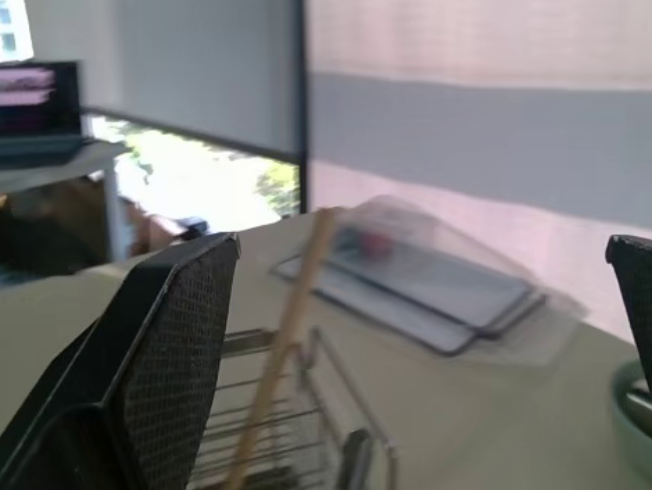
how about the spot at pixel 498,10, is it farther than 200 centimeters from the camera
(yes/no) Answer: no
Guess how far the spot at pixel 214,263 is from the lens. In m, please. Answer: 0.093 meters
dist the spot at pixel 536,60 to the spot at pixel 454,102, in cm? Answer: 16.0 centimeters
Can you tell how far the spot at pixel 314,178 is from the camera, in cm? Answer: 125.2 centimeters
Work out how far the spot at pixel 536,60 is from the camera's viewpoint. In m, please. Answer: 0.766 meters
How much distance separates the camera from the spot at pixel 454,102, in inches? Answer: 35.3 inches
